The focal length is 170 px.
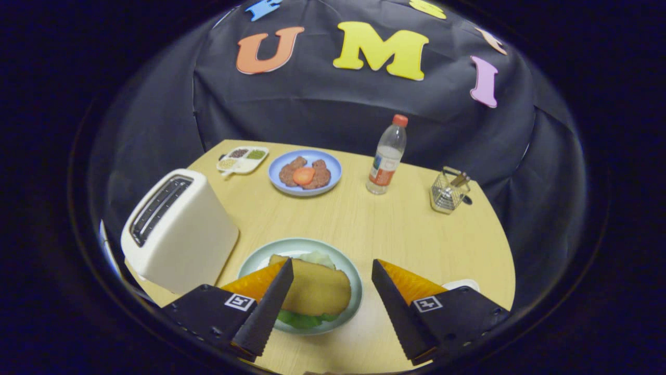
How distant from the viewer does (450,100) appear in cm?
47.8

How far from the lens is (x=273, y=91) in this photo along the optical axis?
543 millimetres

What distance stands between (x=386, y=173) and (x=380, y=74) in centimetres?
47.2

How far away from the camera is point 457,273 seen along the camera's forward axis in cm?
25.9

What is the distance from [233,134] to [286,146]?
1.130 feet

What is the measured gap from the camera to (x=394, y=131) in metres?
0.334

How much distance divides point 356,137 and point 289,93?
0.367 metres

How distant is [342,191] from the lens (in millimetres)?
455

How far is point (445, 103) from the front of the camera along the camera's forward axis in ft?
1.638

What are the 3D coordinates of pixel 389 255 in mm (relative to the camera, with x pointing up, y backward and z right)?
(-153, -307, 106)

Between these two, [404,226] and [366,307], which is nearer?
[366,307]

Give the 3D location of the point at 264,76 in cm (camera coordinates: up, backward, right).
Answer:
(54.8, -48.2, -30.7)

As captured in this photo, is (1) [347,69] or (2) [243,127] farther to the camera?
(2) [243,127]

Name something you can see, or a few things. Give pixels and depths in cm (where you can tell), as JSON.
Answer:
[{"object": "little divided tray", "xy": [242, 158], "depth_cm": 48.9}, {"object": "pale green plate", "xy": [343, 262], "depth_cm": 26.8}, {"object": "wooden table", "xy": [363, 229], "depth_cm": 35.8}, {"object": "water bottle", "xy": [386, 155]}, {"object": "blue plate", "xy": [331, 180], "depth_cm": 46.2}, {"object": "white toaster", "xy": [179, 232]}]

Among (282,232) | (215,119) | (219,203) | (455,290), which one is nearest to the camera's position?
(455,290)

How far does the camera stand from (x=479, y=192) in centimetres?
52.4

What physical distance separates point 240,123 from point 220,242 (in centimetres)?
67.1

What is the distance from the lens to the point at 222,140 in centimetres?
68.2
